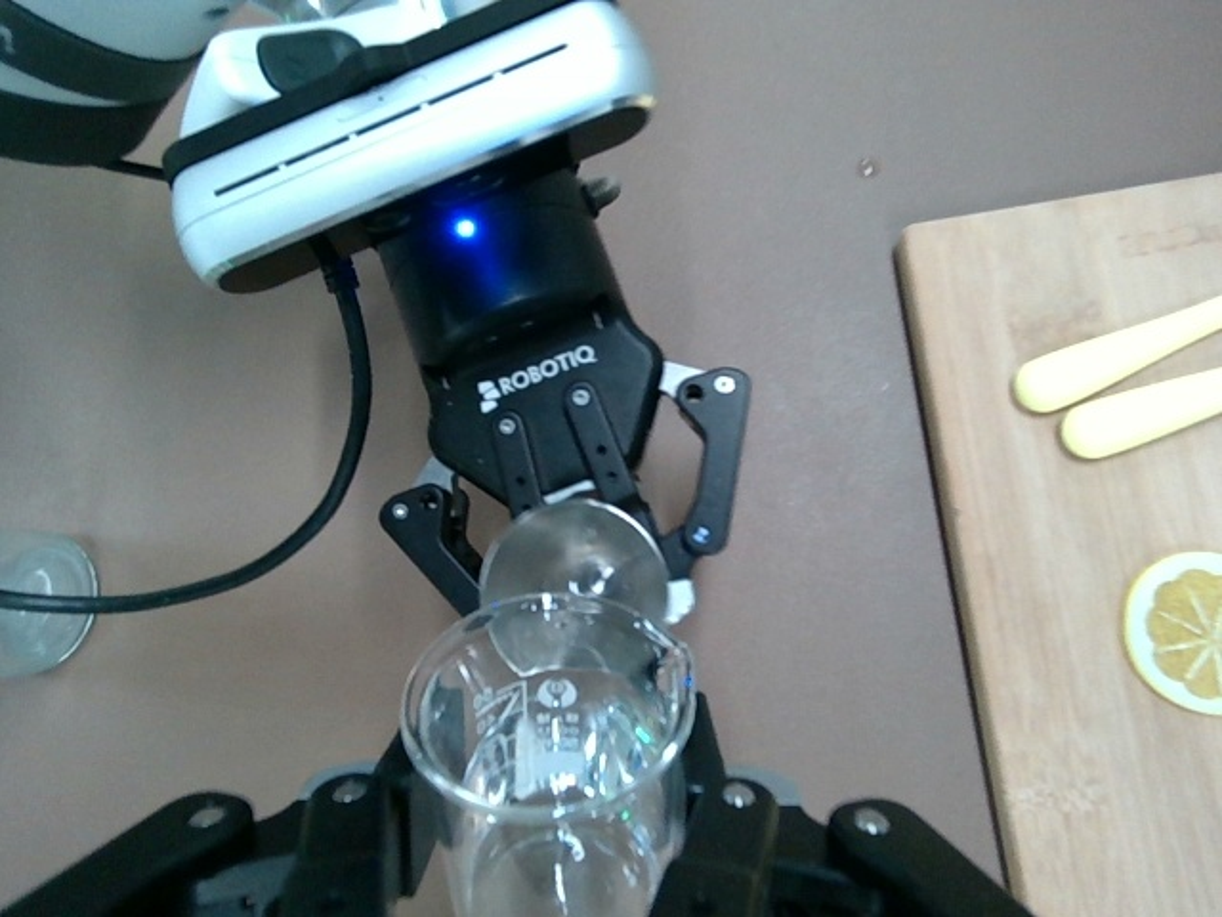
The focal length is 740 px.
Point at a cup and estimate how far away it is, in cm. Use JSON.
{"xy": [548, 707], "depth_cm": 14.3}
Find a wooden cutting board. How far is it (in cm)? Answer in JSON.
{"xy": [1104, 772], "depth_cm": 27.4}
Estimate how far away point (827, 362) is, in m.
0.334
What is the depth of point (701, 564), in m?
0.327
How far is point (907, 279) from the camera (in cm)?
32.3
